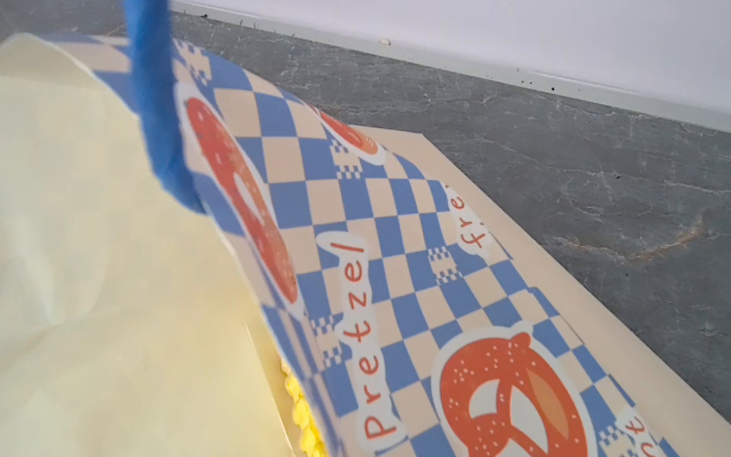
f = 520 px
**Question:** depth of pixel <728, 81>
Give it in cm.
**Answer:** approximately 49 centimetres

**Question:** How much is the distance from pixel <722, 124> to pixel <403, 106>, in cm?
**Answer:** approximately 29 centimetres

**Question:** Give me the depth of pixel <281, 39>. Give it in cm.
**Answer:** approximately 57 centimetres

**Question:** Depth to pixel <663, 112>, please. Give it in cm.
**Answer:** approximately 49 centimetres

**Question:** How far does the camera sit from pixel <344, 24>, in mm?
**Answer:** approximately 570 millimetres

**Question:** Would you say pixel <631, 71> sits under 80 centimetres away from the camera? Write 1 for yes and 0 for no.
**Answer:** 1

